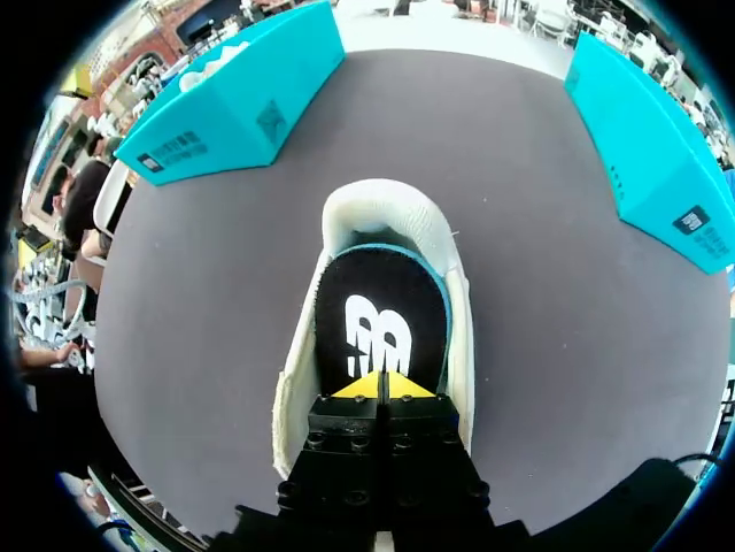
Input: Estimate the real-world distance between point (556, 166) and point (347, 392). A rough figure will do.
Output: 287mm
Input: Estimate the real-world distance between point (533, 100) and point (358, 159). A rough figure will do.
Output: 277mm
Input: Estimate the real-world distance between point (507, 121) and point (393, 101). A rough figure will do.
Output: 143mm
